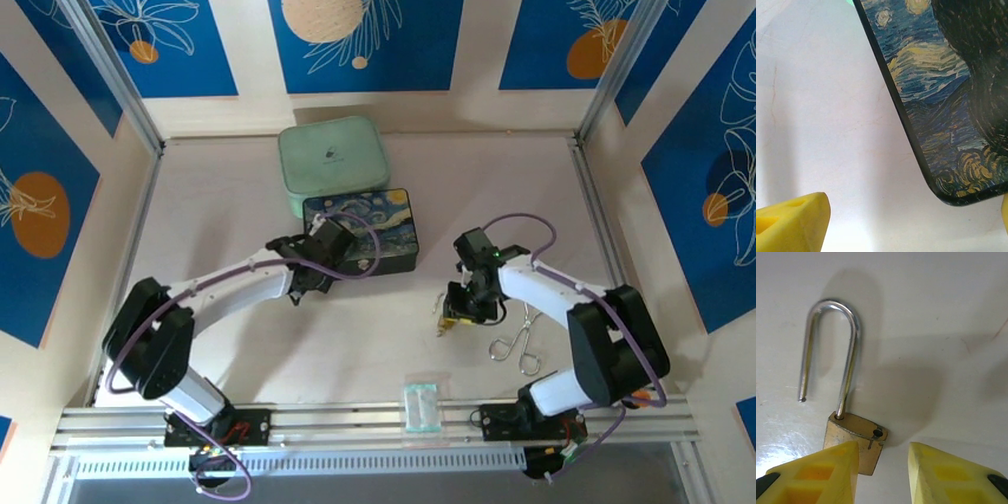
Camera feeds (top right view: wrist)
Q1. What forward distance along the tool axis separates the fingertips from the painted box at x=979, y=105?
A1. 0.7in

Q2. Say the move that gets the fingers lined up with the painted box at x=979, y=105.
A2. right by 1.1in / up by 1.6in

